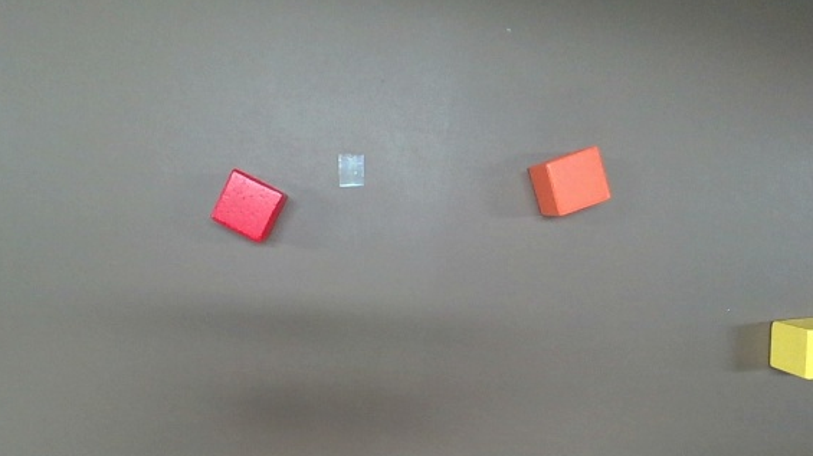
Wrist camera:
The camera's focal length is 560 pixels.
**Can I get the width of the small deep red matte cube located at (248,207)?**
My estimate is 51 mm.

